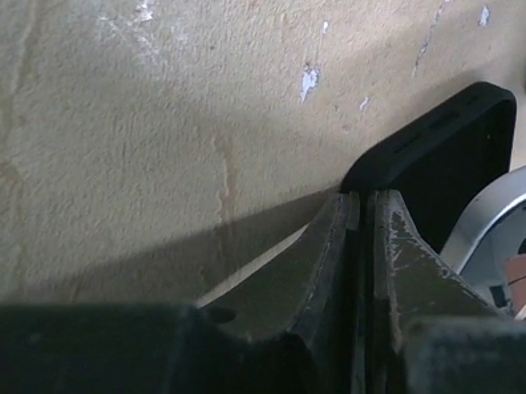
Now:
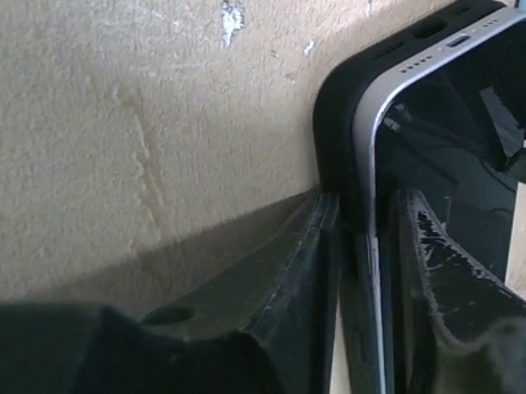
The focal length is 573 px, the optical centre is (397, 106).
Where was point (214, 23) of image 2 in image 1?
[296, 82]
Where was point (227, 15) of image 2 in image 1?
[307, 75]
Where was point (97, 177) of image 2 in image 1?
[187, 211]
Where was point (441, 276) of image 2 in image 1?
on the gripper
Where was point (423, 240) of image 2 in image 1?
on the gripper
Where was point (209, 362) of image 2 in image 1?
on the gripper
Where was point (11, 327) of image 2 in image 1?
on the gripper
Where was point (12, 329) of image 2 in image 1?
on the gripper
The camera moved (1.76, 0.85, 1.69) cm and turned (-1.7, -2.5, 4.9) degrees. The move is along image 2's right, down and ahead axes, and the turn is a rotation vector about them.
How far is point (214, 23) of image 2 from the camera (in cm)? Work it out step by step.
Same point in image 1: (296, 82)
Lens distortion: small
With the camera's turn undone = (296, 82) rotated by (1.7, 2.5, -4.9) degrees = (319, 73)
Parallax in x = 319 - 214 = 105 px
Pixels from centre = 319 - 397 = -78 px
Depth = (focal length * move right - pixels from centre * move ahead) / parallax = (573 * 1.76 - (-78) * 1.69) / 105 = (1008.48 - (-131.82)) / 105 = 1140.3 / 105 = 10.9 cm
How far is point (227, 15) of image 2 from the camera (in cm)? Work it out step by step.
Same point in image 1: (307, 75)
Lens distortion: small
With the camera's turn undone = (307, 75) rotated by (1.7, 2.5, -4.9) degrees = (329, 65)
Parallax in x = 329 - 227 = 102 px
Pixels from centre = 329 - 397 = -68 px
Depth = (focal length * move right - pixels from centre * move ahead) / parallax = (573 * 1.76 - (-68) * 1.69) / 102 = (1008.48 - (-114.92)) / 102 = 1123.4 / 102 = 11.0 cm
